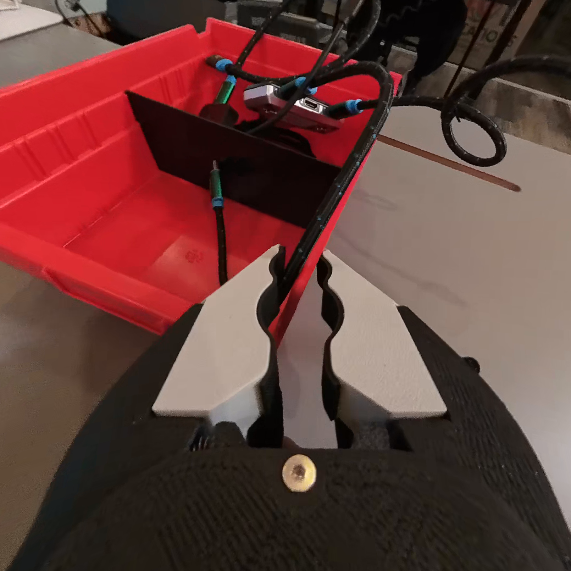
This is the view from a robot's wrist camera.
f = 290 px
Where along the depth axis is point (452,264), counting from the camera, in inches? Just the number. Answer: 10.7
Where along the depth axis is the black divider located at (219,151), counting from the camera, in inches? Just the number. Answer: 9.2
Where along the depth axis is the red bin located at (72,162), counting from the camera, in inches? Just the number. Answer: 8.4
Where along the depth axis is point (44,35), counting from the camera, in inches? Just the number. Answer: 18.3
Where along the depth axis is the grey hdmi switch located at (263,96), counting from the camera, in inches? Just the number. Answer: 8.8
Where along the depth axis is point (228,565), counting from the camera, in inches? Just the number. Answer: 1.7
